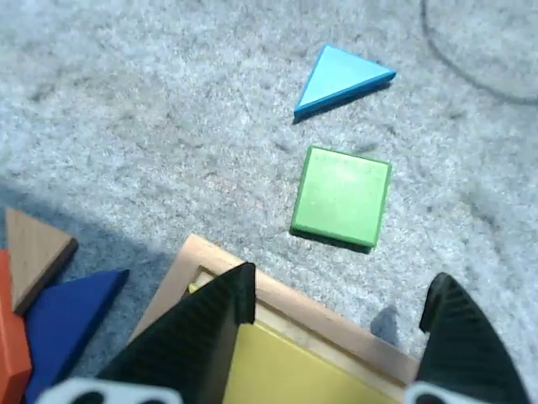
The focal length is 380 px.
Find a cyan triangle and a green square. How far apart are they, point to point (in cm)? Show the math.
Cyan triangle: pixel (340, 77), depth ≈ 16.1 cm
Green square: pixel (340, 196), depth ≈ 15.3 cm
Difference across the image ≈ 5.0 cm
Depth difference = 16.1 − 15.3 = 0.8 cm
Distance = √(difference across the image² + depth difference²) = √(5.0² + 0.8²) = 5.1 cm
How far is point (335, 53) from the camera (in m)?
0.163
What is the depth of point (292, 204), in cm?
16.2
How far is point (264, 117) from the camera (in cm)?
16.9
